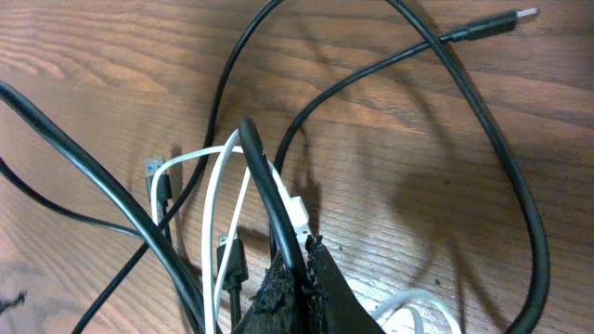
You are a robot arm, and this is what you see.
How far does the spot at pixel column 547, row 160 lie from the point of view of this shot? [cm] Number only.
12

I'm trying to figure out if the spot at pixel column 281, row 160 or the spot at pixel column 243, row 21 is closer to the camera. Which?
spot at pixel column 281, row 160

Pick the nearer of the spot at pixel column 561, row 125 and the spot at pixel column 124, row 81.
spot at pixel column 561, row 125

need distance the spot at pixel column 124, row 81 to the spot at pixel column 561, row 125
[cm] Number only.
30

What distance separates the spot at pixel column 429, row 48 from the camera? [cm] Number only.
15

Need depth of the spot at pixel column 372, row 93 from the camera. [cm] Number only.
16

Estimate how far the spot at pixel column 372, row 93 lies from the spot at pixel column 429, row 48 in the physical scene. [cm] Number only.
3

